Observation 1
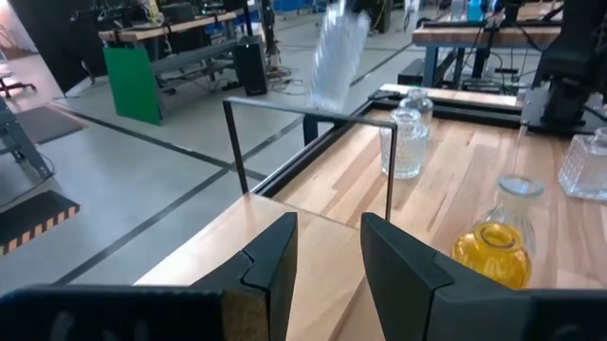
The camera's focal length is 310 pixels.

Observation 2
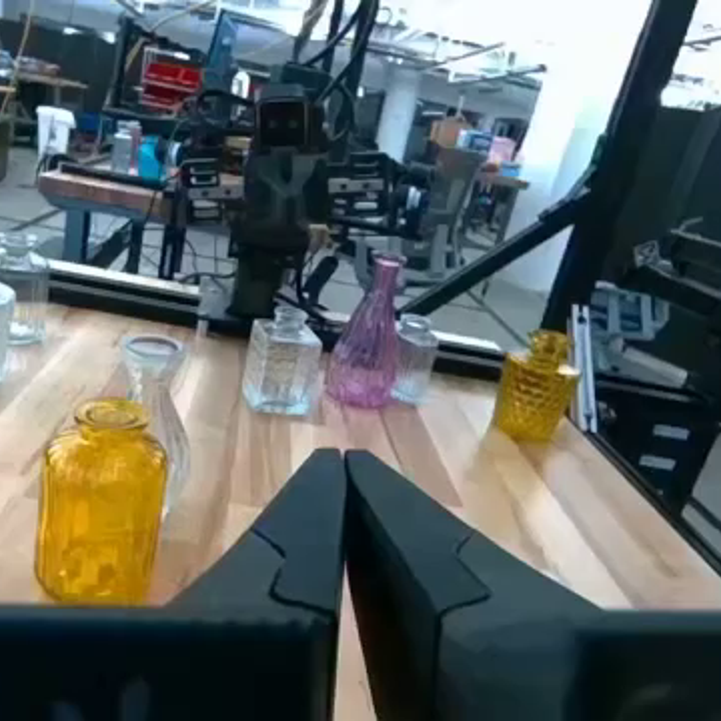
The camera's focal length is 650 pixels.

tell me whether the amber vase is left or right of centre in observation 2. left
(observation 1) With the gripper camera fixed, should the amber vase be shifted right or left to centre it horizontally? left
